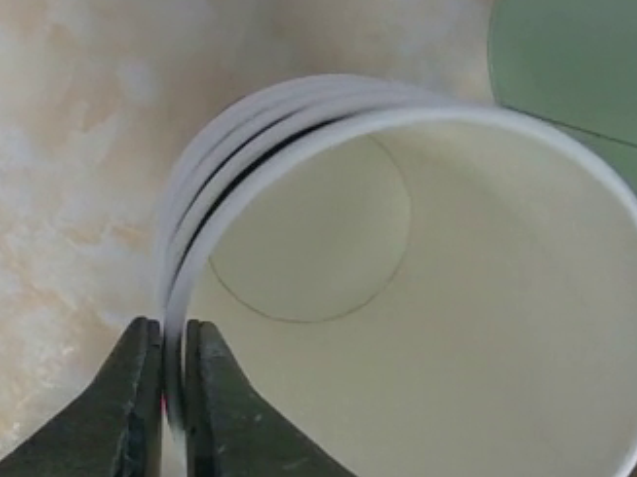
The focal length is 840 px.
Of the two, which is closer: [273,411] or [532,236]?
[273,411]

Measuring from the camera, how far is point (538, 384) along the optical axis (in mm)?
183

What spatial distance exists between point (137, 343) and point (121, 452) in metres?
0.042

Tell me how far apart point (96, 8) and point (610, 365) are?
0.691 feet

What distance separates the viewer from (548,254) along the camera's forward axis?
18.3cm

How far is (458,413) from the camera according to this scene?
19.2cm

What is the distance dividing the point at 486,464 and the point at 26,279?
201 millimetres

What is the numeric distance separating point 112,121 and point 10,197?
4.8cm

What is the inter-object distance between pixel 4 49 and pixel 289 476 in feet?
0.834

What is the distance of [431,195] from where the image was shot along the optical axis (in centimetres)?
22.5

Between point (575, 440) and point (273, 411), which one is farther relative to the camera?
point (575, 440)

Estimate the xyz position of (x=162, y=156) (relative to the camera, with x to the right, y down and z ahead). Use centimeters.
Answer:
(-5.9, -3.1, 31.0)

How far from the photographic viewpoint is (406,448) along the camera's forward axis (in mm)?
189

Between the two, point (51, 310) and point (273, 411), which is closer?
point (273, 411)

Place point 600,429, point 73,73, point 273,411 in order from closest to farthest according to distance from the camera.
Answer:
point 273,411
point 600,429
point 73,73

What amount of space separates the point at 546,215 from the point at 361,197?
7.3 cm

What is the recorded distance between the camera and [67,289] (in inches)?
12.48

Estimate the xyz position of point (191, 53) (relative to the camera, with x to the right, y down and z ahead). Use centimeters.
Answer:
(-4.7, -6.7, 30.3)

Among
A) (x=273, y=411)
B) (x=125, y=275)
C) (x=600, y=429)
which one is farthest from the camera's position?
(x=125, y=275)

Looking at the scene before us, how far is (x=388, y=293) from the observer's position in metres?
0.240

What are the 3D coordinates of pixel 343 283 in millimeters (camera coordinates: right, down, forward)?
(6, 13, 246)

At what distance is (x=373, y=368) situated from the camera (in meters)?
0.219

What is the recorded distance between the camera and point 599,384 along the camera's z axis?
0.171 metres
